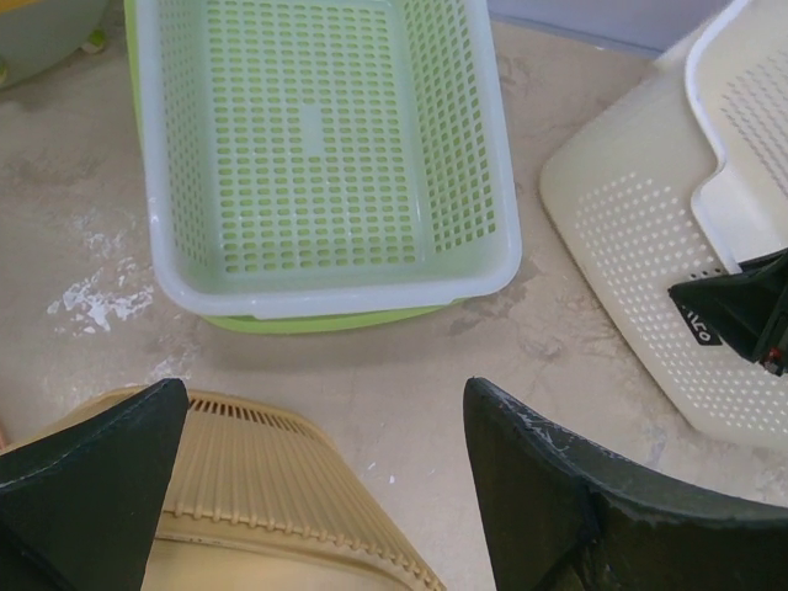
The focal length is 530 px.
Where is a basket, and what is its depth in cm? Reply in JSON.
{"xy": [333, 202], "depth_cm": 48.5}
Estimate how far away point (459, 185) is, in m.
0.45
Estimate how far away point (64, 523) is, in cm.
7.8
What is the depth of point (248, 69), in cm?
48.3
